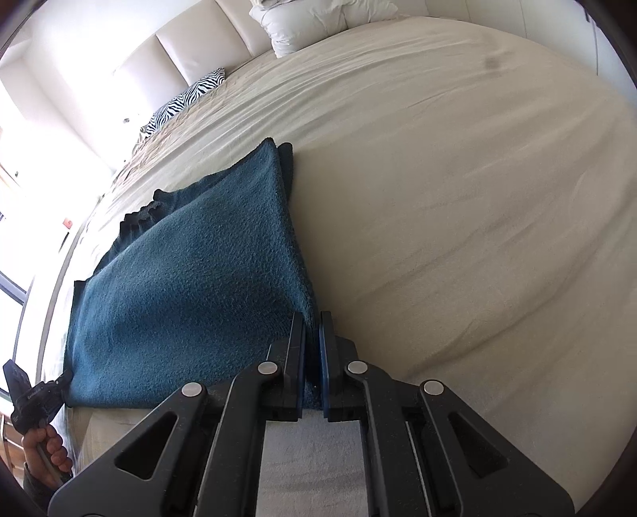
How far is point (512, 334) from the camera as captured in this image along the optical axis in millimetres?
91

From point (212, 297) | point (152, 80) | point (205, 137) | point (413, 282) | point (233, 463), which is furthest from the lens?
point (152, 80)

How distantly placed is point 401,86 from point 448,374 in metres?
0.339

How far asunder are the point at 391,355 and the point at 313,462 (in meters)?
0.072

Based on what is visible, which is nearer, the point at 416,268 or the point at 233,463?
the point at 233,463

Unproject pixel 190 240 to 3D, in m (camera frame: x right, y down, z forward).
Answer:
(-0.119, -0.019, 0.212)

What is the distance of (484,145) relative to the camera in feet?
0.521

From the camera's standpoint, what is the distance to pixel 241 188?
0.233 metres

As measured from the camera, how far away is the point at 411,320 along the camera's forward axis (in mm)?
119

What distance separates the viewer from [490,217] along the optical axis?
0.127 metres

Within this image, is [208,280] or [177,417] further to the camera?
[208,280]

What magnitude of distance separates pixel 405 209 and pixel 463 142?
0.096 meters

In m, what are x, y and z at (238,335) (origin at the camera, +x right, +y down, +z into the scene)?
(-0.051, 0.047, 0.148)

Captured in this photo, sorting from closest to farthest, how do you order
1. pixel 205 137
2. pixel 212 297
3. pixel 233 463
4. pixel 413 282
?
pixel 233 463 → pixel 413 282 → pixel 212 297 → pixel 205 137

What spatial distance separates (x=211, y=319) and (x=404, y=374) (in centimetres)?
12.8

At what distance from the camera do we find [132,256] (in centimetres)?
24.9

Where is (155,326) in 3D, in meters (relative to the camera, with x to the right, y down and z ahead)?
(-0.139, 0.056, 0.175)

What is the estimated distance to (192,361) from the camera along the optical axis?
148 millimetres

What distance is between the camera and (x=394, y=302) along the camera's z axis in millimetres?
128

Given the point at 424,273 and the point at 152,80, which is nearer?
the point at 424,273

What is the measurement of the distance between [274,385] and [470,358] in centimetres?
9.0

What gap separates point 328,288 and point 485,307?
92 mm

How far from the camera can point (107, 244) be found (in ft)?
1.346
